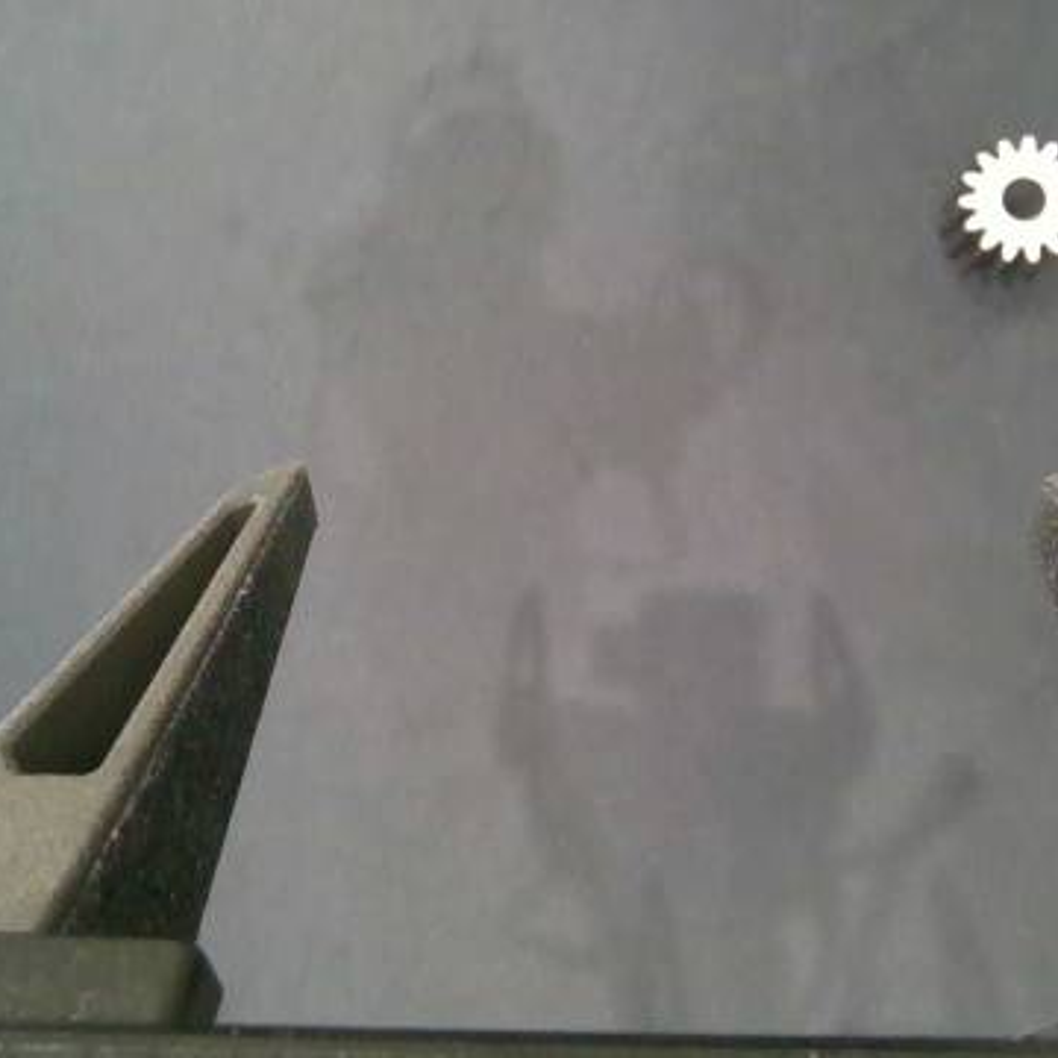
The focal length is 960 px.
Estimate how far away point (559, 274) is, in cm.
35.3
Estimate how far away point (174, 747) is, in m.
0.082
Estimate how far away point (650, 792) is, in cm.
34.7
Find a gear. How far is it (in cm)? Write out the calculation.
Location: (1015, 210)
Opposite edges: (1016, 145), (1016, 265)
Size in pixels = 265 - 145 = 120 px
Physical size: about 4.1 cm
Depth = focal length * physical size / size in pixels = 960 * 4.1 / 120 = 32.8 cm
